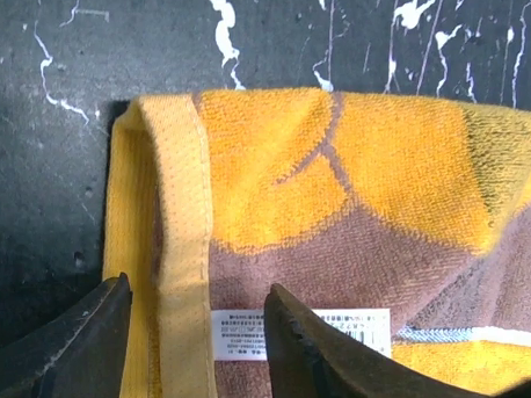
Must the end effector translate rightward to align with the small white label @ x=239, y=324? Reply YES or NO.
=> YES
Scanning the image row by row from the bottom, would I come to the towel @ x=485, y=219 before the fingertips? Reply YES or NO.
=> NO
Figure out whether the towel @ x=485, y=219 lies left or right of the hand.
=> right
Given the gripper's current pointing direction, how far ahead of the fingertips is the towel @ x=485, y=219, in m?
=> 0.03
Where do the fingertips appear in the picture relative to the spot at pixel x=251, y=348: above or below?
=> above
